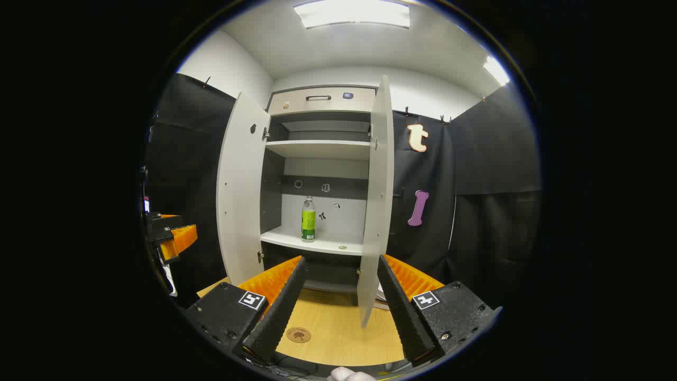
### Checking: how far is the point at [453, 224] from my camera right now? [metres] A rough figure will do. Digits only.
1.03

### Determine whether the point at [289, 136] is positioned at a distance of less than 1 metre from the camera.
yes

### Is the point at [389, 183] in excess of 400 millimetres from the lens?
no

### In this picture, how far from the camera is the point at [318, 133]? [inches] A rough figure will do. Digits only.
31

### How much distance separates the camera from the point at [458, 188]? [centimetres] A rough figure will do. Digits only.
98

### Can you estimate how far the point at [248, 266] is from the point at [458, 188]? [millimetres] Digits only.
1453

